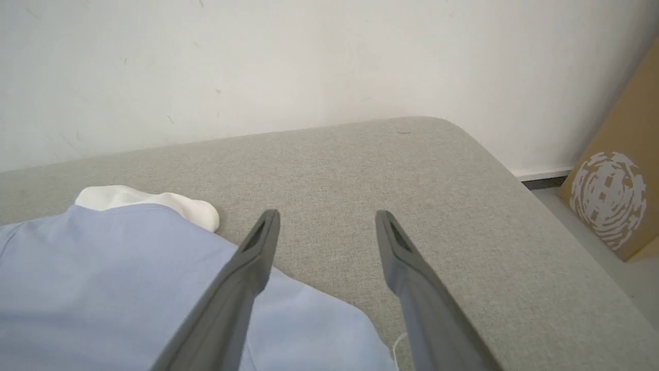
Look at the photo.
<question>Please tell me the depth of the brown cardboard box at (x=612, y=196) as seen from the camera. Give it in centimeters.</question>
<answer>58.0</answer>
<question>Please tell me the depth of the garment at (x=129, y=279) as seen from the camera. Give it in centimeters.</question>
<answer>21.6</answer>
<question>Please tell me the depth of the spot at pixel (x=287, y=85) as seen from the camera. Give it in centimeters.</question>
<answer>51.9</answer>
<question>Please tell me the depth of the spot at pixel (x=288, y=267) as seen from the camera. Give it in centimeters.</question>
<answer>22.5</answer>
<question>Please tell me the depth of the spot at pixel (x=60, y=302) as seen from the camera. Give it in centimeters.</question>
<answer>20.3</answer>
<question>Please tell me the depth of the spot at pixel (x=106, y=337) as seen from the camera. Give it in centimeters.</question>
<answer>18.7</answer>
